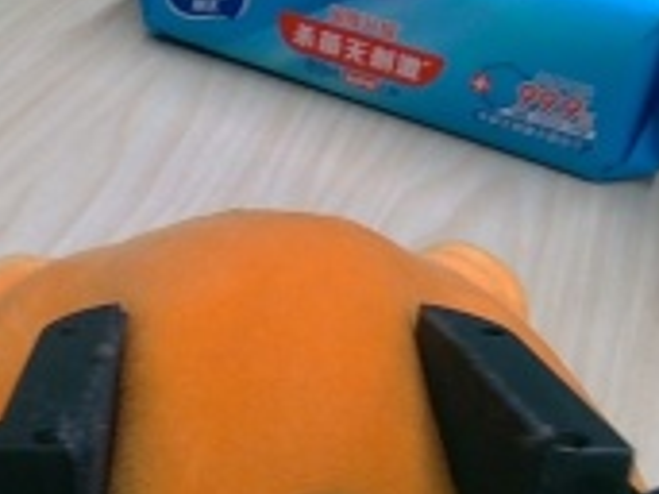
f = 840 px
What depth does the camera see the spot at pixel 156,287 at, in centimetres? In camera coordinates, the spot at pixel 156,287 has a depth of 10 centimetres.
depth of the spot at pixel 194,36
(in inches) Along the camera's viewing axis, the spot at pixel 194,36 is 13 inches out.
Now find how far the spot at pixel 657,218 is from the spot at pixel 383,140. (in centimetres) Measured point to point, the spot at pixel 383,140 and the spot at pixel 657,218 are 9 centimetres apart.
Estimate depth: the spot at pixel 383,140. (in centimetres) The range from the camera to the spot at pixel 383,140 is 31 centimetres.
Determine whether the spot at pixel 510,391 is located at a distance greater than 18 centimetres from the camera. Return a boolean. False
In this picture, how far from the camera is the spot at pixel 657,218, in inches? The z-distance from the camera to the spot at pixel 657,218 is 12 inches.
